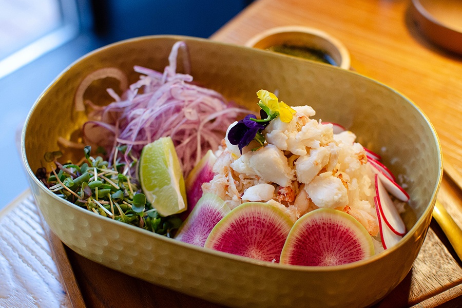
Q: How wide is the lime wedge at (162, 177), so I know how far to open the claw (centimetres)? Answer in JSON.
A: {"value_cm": 2.6}
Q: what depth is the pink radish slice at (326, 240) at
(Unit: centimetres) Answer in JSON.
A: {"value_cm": 31.8}
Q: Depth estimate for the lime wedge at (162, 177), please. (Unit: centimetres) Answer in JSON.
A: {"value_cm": 37.9}
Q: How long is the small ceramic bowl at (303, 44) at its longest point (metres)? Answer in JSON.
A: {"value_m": 0.075}
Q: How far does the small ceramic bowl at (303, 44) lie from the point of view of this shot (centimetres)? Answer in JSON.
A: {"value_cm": 48.9}
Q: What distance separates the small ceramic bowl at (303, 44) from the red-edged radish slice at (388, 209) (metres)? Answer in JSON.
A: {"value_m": 0.176}
